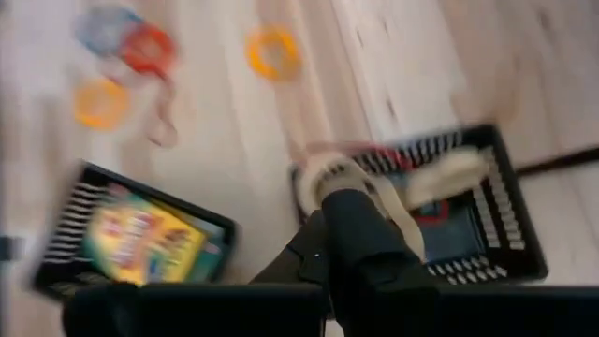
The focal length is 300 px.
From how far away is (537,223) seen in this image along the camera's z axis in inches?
9.93

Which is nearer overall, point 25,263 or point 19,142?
point 25,263

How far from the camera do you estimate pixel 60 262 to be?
26.2 cm

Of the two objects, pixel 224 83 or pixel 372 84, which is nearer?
pixel 372 84

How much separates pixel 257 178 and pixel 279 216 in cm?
4.2

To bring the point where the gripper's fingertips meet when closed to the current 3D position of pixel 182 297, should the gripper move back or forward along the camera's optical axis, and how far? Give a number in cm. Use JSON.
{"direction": "back", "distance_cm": 7.5}

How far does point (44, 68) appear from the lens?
344mm

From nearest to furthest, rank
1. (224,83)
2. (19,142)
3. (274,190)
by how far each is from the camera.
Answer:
(274,190) → (224,83) → (19,142)

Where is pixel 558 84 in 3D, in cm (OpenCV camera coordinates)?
(22.8, -7.5, 26.6)

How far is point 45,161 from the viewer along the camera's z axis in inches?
12.82

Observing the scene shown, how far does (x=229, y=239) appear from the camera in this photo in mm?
245

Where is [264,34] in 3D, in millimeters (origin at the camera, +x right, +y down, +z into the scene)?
(-37, -140, 313)

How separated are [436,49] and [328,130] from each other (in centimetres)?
12.8

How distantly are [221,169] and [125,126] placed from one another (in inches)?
4.65

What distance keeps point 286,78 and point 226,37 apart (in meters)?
0.081

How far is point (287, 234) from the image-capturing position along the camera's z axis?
11.00 inches

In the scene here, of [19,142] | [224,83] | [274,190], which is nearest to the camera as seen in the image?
[274,190]

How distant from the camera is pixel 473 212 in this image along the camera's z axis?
254mm

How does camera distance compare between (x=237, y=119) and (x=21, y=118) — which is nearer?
(x=237, y=119)

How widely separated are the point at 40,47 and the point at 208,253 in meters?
0.321

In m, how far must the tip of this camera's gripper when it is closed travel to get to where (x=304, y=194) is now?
0.108

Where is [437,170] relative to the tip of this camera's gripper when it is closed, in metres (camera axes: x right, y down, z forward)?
(0.095, -0.018, 0.123)

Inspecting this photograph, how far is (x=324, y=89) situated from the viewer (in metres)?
0.295

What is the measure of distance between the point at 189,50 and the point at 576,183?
1.254 ft

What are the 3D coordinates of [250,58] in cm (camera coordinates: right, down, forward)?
(-5.1, -11.4, 31.1)

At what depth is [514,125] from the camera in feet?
0.873

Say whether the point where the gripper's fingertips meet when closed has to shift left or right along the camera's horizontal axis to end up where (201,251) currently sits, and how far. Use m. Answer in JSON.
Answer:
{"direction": "left", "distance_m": 0.094}
